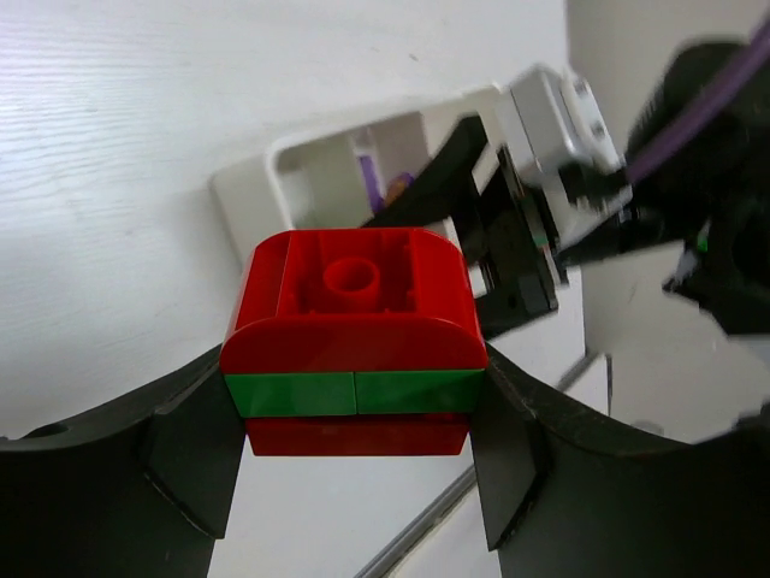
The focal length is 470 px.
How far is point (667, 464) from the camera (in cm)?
4.4
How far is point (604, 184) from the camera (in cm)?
19.1
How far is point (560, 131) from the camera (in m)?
0.174
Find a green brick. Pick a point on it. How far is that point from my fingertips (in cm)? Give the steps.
Where the fingertips would meet: pixel (358, 346), depth ≈ 14.9 cm
Green brick: pixel (266, 394), depth ≈ 11.5 cm
Forward = object depth - fingertip depth = 11.5 - 14.9 = -3.4 cm
Right of the fingertips ≈ -2.1 cm
Down from the fingertips ≈ 0.8 cm
Straight-line distance = √(forward² + right² + down²) = √((-3.4)² + (-2.1)² + 0.8²) = 4.1 cm
